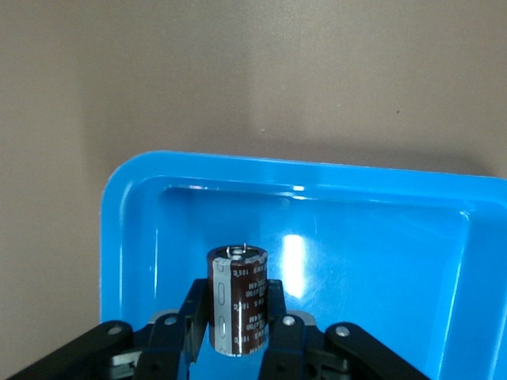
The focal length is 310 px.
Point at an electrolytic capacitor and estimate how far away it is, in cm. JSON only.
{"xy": [238, 278], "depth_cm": 13.7}
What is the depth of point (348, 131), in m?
0.202
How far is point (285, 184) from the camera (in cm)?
17.3
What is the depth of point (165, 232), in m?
0.207
